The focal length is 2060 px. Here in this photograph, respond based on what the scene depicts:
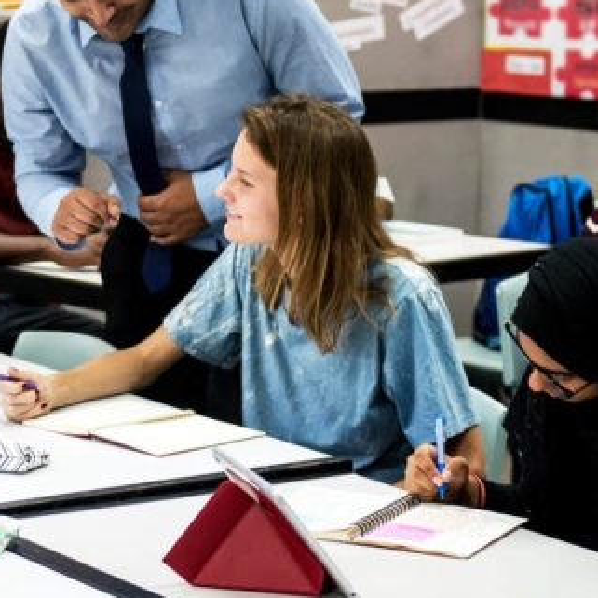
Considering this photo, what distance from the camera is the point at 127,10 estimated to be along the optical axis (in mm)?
3665

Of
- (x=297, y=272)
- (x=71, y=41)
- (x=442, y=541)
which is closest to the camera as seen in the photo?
(x=442, y=541)

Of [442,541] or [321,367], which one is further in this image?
[321,367]

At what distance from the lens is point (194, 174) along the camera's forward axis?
12.6 ft

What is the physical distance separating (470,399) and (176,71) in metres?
0.95

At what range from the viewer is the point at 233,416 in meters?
3.53

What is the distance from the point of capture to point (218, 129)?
3852 mm

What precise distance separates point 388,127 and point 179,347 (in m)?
2.96

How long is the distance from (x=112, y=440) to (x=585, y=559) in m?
0.84

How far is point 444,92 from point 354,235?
3.28 meters

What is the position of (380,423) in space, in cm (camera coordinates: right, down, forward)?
(13, 20, 324)

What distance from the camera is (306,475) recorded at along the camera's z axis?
3.00 meters

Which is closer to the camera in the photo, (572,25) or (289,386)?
(289,386)

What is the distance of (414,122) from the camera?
6308 mm

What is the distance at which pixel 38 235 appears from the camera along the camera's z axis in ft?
16.1

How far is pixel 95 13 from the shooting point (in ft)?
11.8

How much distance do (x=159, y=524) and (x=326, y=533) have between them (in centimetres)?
23

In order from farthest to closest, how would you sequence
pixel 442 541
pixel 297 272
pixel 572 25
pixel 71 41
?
pixel 572 25
pixel 71 41
pixel 297 272
pixel 442 541

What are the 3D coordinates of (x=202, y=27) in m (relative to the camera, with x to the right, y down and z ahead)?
(-0.18, -0.50, 3.79)

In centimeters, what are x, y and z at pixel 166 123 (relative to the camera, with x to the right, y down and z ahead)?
(-25, -33, 385)

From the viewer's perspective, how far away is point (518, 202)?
18.4ft

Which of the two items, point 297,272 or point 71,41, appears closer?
point 297,272

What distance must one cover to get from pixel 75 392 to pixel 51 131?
85cm
